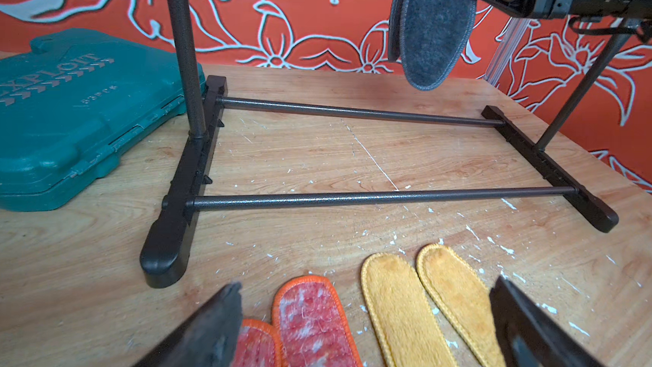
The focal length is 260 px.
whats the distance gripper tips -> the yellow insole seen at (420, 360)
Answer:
The straight-line distance between the gripper tips and the yellow insole seen at (420, 360) is 16.1 cm.
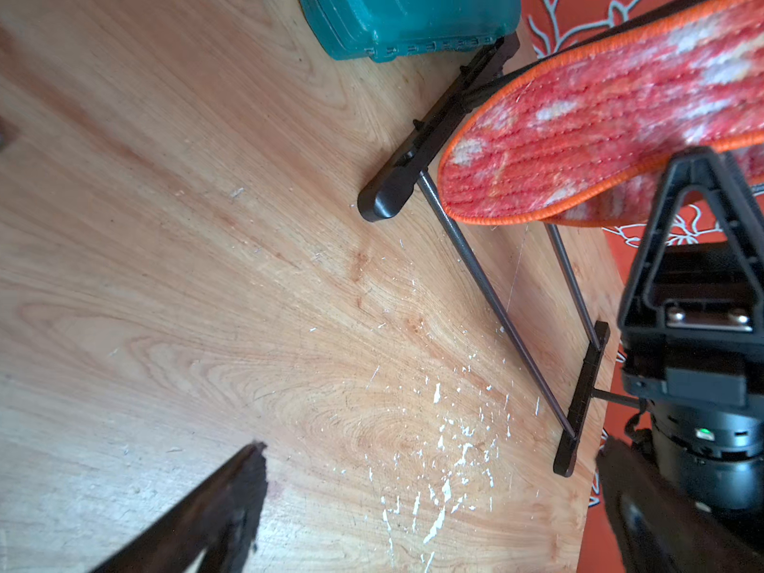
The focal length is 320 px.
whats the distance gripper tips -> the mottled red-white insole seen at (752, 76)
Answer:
The straight-line distance between the gripper tips and the mottled red-white insole seen at (752, 76) is 20.3 cm.
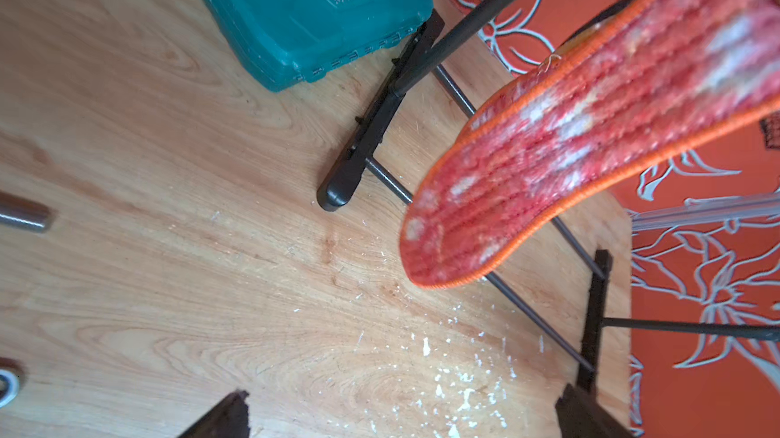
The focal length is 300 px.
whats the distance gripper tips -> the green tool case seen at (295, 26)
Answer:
The straight-line distance between the gripper tips and the green tool case seen at (295, 26) is 28.2 cm.
